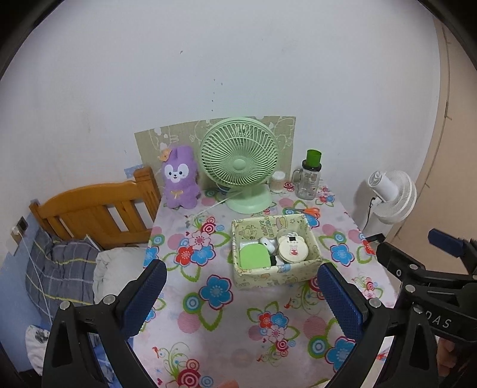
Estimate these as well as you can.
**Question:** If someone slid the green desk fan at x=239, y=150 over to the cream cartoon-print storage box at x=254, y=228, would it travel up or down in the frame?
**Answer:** down

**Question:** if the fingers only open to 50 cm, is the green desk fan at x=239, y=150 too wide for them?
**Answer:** No

